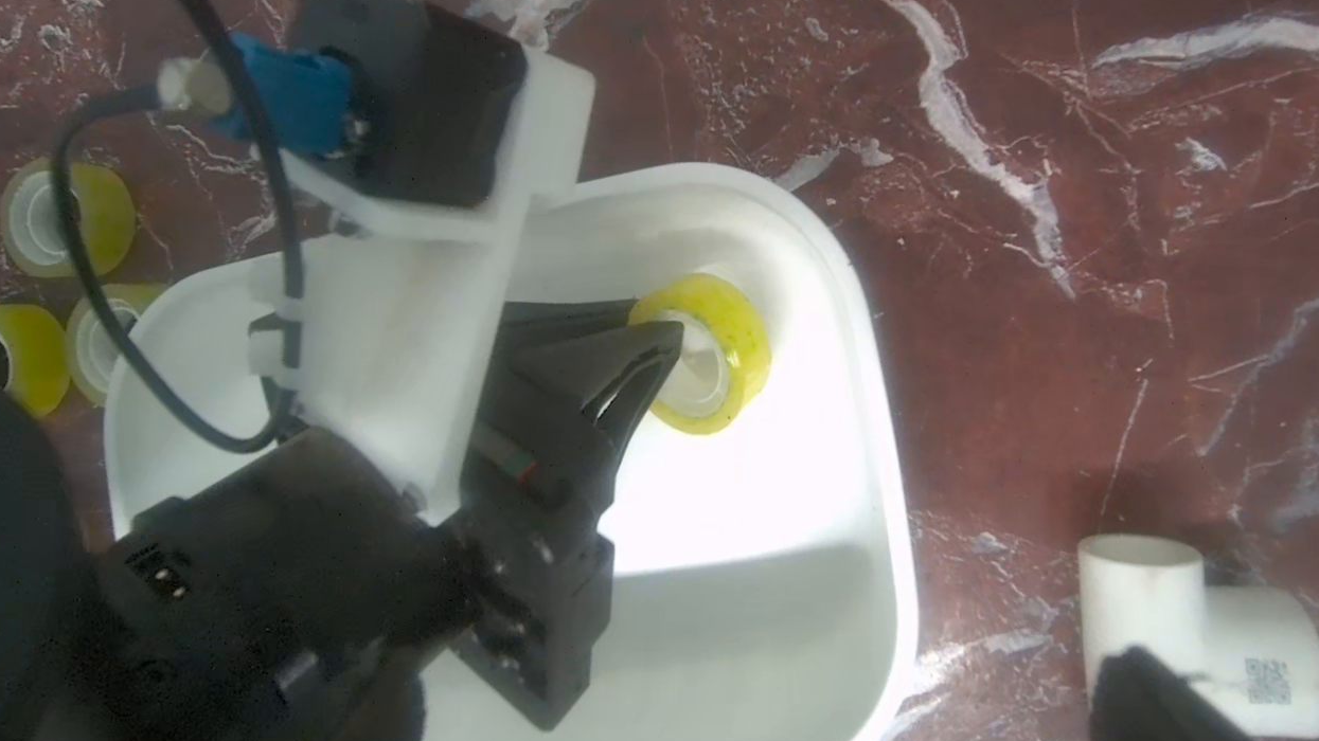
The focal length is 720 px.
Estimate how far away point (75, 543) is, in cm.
7.2
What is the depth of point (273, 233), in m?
0.293
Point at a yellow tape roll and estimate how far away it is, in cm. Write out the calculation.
Position in the image: (722, 371)
Endpoints: (685, 277), (725, 426)
Span in pixels = sqrt((725 - 685)^2 + (426 - 277)^2) = 154 px
Actual span: about 4.9 cm
Depth = focal length * actual span / span in pixels = 720 * 4.9 / 154 = 22.9 cm
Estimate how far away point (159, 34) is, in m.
0.302
